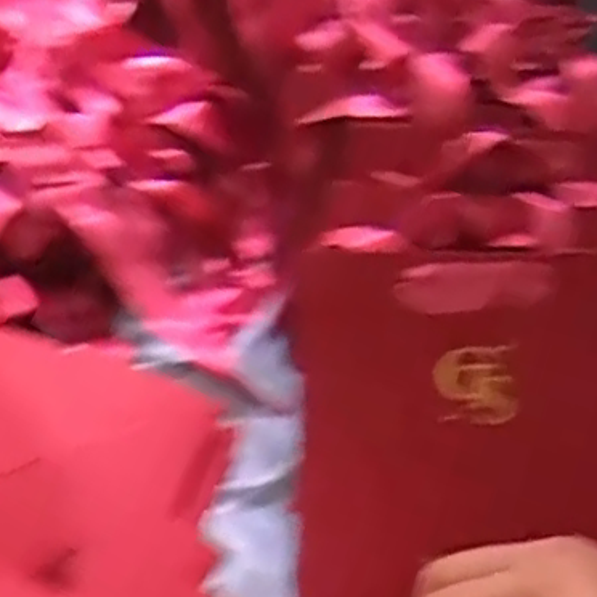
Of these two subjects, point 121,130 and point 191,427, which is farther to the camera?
point 121,130

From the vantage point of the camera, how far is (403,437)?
36.8 centimetres

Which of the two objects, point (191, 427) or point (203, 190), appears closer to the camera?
point (191, 427)

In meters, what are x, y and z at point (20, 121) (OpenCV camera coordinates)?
(-0.147, -0.094, 0.491)

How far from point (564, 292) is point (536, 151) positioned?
3.06 inches

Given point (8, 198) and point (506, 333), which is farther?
point (8, 198)

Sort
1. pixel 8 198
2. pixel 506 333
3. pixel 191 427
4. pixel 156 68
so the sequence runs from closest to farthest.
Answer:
pixel 506 333 → pixel 191 427 → pixel 8 198 → pixel 156 68

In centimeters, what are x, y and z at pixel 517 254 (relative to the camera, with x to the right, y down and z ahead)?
(8.4, -1.7, 35.0)

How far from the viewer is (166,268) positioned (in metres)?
0.476

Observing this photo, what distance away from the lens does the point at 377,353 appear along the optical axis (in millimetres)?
360

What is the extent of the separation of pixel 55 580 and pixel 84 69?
1.047 feet

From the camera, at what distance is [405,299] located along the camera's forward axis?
13.79 inches

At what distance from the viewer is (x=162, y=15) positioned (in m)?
0.643

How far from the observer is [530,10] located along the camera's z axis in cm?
48.0

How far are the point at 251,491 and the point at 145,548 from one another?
0.224ft

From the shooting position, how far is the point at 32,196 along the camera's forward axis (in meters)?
0.460

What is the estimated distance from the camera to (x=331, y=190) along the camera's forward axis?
0.380 metres

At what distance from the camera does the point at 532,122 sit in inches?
16.05

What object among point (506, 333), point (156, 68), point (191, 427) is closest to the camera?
point (506, 333)

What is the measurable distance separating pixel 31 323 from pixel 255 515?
0.504 feet

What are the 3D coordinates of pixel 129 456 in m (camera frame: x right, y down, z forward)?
(-0.066, 0.061, 0.364)

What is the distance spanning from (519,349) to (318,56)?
0.187m

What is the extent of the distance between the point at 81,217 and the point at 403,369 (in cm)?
19.0
